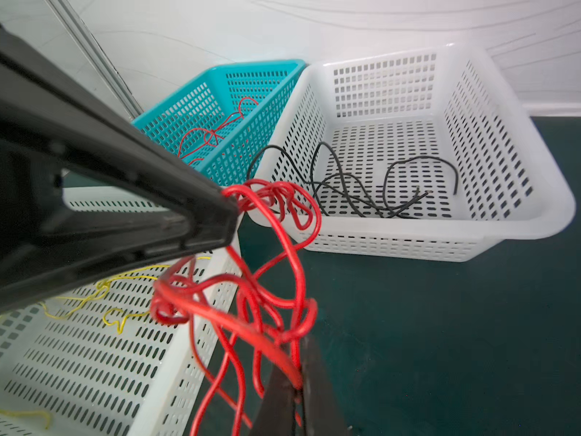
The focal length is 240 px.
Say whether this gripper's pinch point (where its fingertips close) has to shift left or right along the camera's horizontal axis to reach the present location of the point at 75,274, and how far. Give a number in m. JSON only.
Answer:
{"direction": "left", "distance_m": 0.063}

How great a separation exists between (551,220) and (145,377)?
0.384 metres

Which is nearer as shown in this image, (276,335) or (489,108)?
(276,335)

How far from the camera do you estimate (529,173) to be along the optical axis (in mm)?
196

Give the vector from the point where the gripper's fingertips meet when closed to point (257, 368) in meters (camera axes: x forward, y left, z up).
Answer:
(0.039, 0.020, -0.028)

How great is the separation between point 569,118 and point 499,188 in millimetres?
264

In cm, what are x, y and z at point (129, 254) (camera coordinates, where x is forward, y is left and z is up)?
(7.7, 5.0, -1.1)

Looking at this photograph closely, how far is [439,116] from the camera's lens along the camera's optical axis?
40.1 cm

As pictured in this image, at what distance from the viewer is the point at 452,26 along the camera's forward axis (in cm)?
34.9

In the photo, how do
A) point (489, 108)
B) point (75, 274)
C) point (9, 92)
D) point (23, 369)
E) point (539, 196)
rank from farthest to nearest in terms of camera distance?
point (23, 369) > point (489, 108) > point (539, 196) > point (75, 274) > point (9, 92)

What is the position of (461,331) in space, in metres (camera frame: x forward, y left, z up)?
(0.224, -0.159, -0.099)

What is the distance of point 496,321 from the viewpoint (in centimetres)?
22.2

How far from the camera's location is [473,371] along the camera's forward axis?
205 mm

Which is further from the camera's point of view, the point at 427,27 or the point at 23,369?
the point at 427,27

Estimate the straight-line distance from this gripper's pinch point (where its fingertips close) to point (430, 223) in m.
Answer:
0.143

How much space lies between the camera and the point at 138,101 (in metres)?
0.771

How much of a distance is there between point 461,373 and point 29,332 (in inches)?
20.19

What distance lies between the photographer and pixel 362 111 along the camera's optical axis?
44.7 cm

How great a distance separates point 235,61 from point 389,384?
1.966 ft

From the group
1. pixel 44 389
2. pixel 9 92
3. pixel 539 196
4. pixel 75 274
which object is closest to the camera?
pixel 9 92

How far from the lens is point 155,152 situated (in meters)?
0.070

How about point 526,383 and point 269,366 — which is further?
point 526,383

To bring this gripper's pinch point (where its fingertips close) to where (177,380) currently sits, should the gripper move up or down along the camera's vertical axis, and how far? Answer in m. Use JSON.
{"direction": "down", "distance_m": 0.052}

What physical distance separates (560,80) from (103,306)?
2.393ft

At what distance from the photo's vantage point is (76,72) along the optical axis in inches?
25.70

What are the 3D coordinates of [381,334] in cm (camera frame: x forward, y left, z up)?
(24.1, -9.1, -10.7)

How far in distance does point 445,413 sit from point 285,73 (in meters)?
0.525
